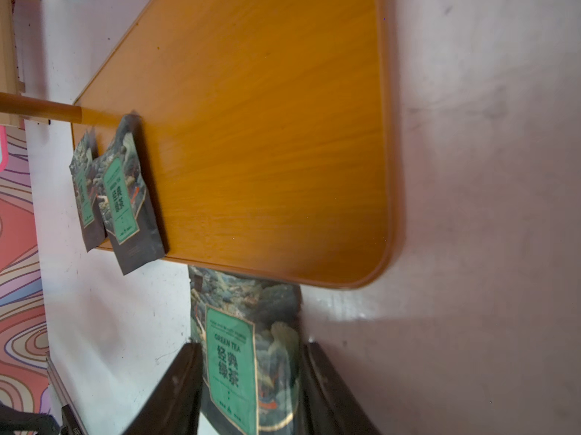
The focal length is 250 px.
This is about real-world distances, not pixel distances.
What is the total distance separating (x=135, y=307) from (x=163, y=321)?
4.8cm

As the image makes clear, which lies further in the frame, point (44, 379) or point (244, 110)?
point (44, 379)

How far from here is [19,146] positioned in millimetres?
473

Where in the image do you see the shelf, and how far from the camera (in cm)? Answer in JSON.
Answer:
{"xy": [258, 147], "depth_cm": 9.3}

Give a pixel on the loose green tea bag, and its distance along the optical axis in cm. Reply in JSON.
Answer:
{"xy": [245, 352], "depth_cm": 10.5}

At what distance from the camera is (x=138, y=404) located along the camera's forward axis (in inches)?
8.07

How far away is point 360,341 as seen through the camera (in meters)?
0.089

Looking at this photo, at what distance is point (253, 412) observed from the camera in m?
0.104

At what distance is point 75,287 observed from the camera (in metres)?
0.304

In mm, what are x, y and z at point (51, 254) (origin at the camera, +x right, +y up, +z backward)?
(-424, -62, -387)

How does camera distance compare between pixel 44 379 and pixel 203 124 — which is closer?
pixel 203 124

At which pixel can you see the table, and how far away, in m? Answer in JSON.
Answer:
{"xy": [490, 186], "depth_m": 0.067}

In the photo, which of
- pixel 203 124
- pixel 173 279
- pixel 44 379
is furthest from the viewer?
pixel 44 379

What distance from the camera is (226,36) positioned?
9.7cm

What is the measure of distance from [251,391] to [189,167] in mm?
99

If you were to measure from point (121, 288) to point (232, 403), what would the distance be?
0.528 ft

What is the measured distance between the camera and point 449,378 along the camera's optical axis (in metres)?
0.076

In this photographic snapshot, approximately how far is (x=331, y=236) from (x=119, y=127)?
153mm

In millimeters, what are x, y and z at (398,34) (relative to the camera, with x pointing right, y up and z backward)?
(29, 47, -73)

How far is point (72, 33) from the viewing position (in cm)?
23.1
